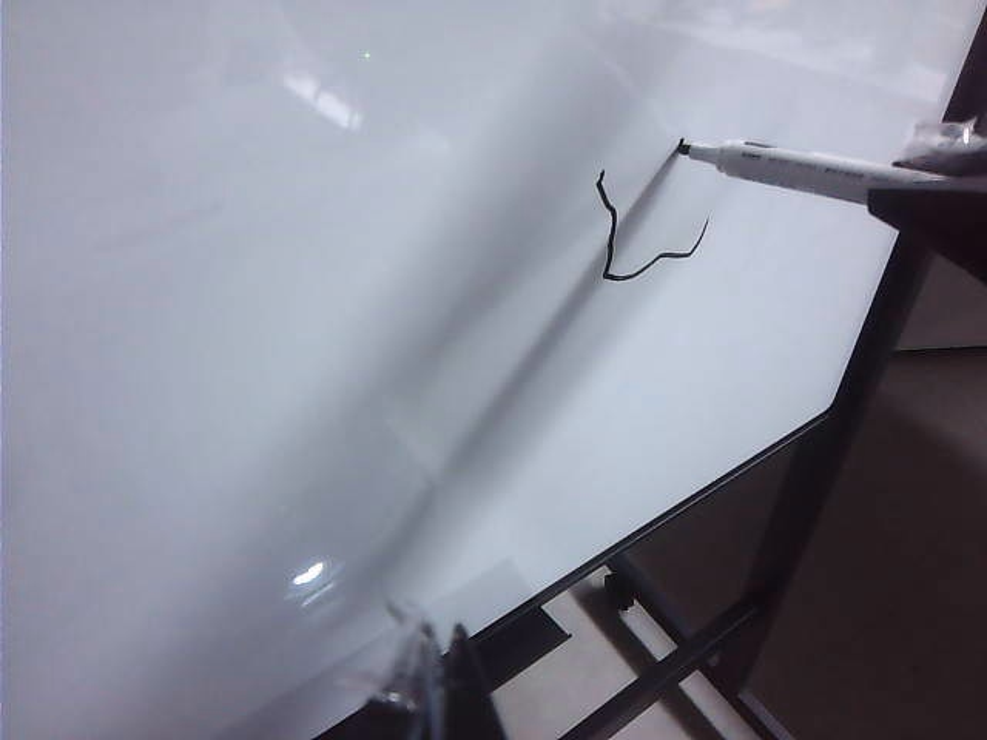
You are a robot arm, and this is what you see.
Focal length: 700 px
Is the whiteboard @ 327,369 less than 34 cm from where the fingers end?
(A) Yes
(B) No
(A) Yes
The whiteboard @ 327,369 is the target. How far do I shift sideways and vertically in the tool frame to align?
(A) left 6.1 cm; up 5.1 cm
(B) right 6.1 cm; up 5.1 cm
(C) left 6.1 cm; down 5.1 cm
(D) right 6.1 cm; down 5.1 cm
(C) left 6.1 cm; down 5.1 cm
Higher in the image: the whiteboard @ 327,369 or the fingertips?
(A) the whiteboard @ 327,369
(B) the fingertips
(A) the whiteboard @ 327,369
